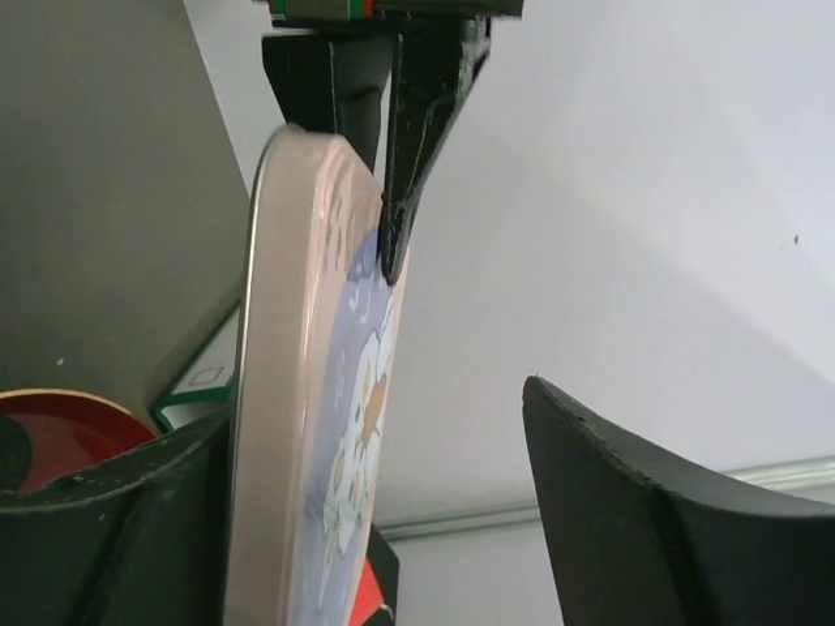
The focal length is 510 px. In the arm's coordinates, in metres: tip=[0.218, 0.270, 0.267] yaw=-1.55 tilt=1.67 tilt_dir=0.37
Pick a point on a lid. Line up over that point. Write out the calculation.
Lid: at (313, 431)
Spot straight below the gripper: left of the image
Offset right in the image: about -0.029 m, ignoring height (the point only appears right of the landing spot because of the viewpoint)
Offset up in the image: about -0.047 m
Image right, in the arm's axes = (cos(yaw), sin(yaw)) = (cos(-1.55), sin(-1.55)) = (0.021, -1.000)
Image up, in the arm's axes = (-sin(yaw), cos(yaw)) = (1.000, 0.021)
Move = offset right * image right + offset up * image up = -0.029 * (0.021, -1.000) + (-0.047) * (1.000, 0.021) = (-0.048, 0.028) m
Target = tip + move = (0.218, 0.270) + (-0.048, 0.028) = (0.170, 0.298) m
Distance to move = sqrt((-0.048)^2 + 0.028^2) = 0.056 m
Lined up to begin with (within 0.02 m)? 0.056 >= 0.02, so no
